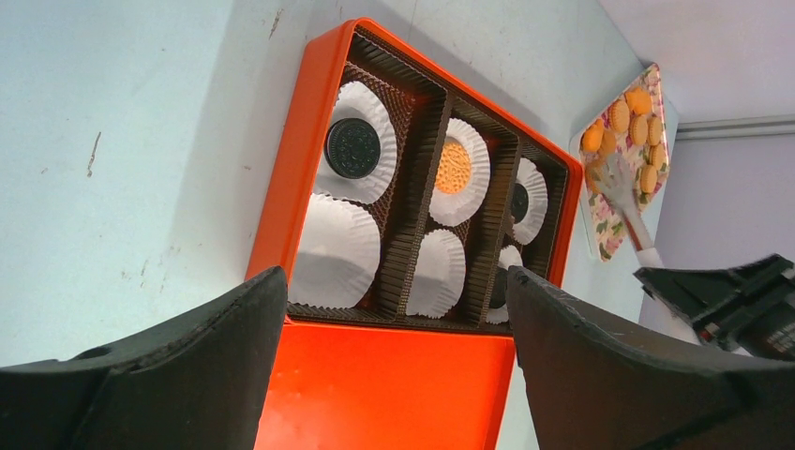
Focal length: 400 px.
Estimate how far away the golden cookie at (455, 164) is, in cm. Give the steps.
True span ≈ 4.6 cm
Opposite edges: (449, 193), (460, 145)
Span in pixels = √((460 − 449)² + (193 − 145)²) = 49 px
Distance = focal length × true span ÷ span in pixels = 400 × 4.6 ÷ 49 = 37.6 cm
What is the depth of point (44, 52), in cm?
20.1
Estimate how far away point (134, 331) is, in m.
0.239
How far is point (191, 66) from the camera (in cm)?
24.3
